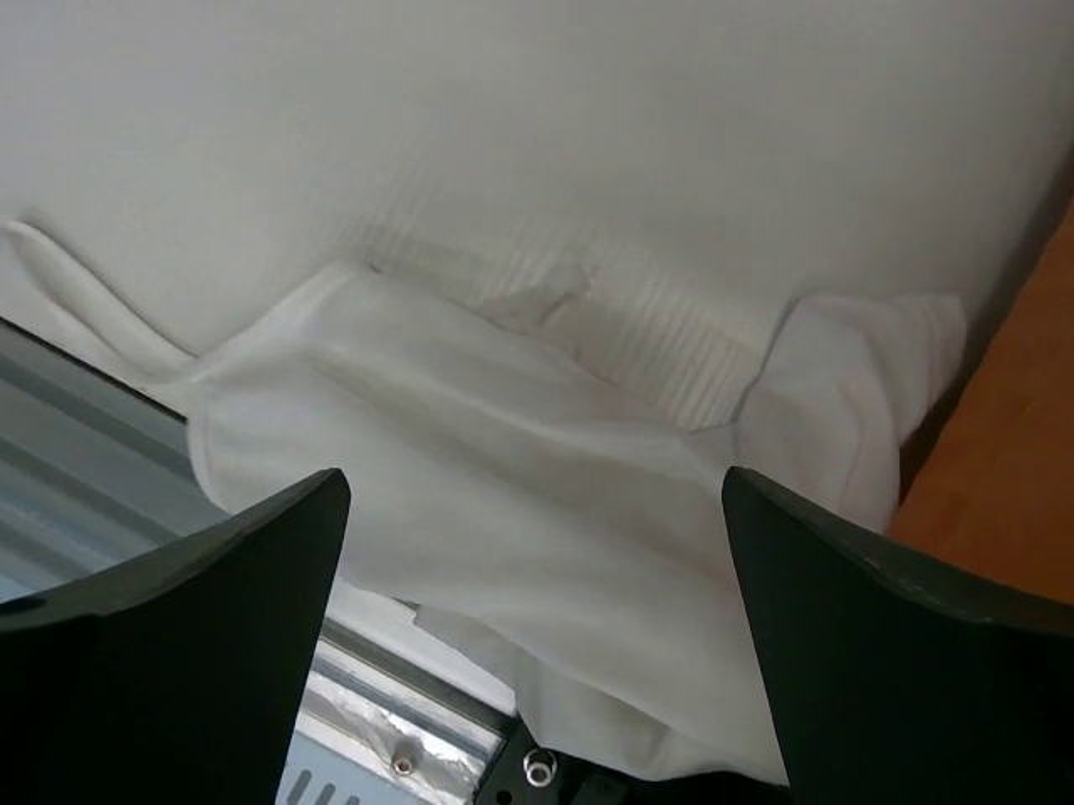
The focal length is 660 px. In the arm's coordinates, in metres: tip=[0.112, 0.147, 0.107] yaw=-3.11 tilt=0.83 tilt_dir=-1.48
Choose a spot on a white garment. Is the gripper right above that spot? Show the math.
White garment: at (531, 503)
Going straight down, the gripper lands at: (551, 443)
Offset right in the image ≈ -0.007 m
Offset up in the image ≈ -0.019 m
Image right, in the arm's axes = (cos(yaw), sin(yaw)) = (cos(-3.11), sin(-3.11)) = (-1.000, -0.032)
Image up, in the arm's axes = (-sin(yaw), cos(yaw)) = (0.032, -1.000)
Move = offset right * image right + offset up * image up = -0.007 * (-1.000, -0.032) + (-0.019) * (0.032, -1.000) = (0.006, 0.019) m
Target = tip + move = (0.112, 0.147) + (0.006, 0.019) = (0.118, 0.166) m
Distance to move = sqrt(0.006^2 + 0.019^2) = 0.01992 m
Lined up (within 0.02 m)? 0.01992 < 0.02, so yes
